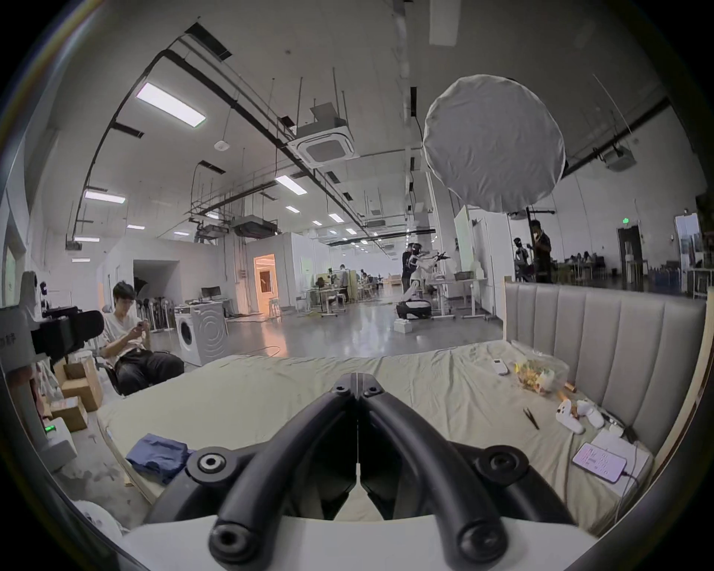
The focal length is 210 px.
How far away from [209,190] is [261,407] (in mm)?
8587

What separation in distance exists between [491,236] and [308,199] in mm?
6669

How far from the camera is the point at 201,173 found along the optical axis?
5142 mm

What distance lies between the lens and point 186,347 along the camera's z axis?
227.5 cm

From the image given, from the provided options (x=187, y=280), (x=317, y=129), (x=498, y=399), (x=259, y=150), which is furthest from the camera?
(x=187, y=280)

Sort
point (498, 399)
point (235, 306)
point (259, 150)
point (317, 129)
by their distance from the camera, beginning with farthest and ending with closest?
1. point (235, 306)
2. point (259, 150)
3. point (317, 129)
4. point (498, 399)

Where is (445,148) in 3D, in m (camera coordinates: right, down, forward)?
(0.514, -0.802, 0.998)

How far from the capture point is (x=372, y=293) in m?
7.206

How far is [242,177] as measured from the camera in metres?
6.102

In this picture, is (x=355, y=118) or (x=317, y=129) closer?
(x=317, y=129)

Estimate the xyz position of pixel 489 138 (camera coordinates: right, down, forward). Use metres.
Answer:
(0.699, -0.778, 0.788)

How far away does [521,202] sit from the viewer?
3.084 ft

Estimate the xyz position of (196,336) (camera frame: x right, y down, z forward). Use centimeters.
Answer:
(-210.4, 66.8, 220.1)

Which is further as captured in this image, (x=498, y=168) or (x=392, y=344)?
(x=392, y=344)

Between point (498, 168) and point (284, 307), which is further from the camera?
point (284, 307)

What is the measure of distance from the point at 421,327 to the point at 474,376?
285.4 centimetres

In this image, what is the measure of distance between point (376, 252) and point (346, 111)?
187.29 inches

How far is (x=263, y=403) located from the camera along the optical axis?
2.377 feet

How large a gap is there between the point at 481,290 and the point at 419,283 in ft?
4.402

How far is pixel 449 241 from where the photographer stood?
557.0 cm

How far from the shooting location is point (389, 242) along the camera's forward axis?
24.506 feet

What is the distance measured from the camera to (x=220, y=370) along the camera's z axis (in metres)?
1.085

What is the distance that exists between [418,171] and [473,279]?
508.2 cm
